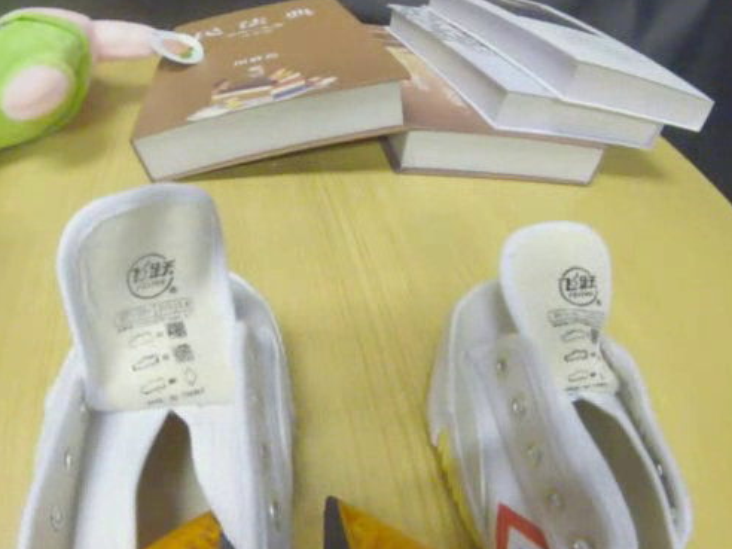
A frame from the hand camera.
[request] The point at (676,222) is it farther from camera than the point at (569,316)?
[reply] yep
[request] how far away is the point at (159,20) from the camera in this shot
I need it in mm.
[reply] 523 mm
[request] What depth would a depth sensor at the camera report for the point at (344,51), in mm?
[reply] 303 mm
